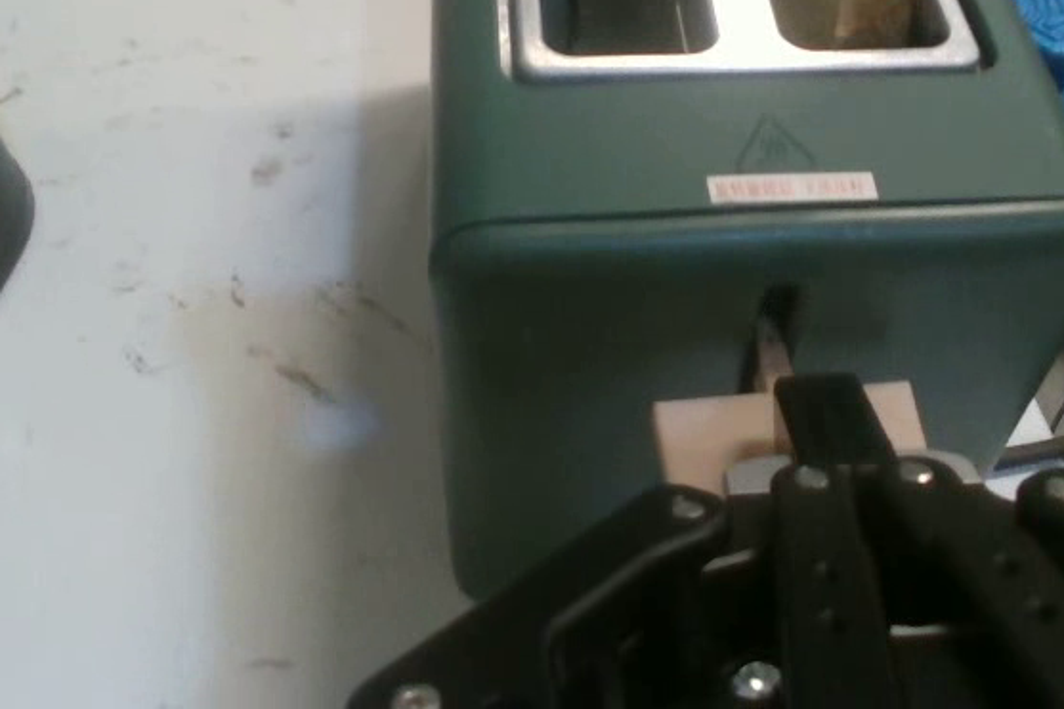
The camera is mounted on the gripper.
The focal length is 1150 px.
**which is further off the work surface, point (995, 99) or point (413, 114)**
Point (995, 99)

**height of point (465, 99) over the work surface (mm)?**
155 mm

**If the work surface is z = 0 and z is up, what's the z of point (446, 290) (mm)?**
143 mm

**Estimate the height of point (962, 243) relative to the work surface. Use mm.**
152 mm

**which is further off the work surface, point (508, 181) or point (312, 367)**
Point (508, 181)

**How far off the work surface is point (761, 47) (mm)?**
158 mm

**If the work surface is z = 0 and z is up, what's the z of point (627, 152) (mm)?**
157 mm

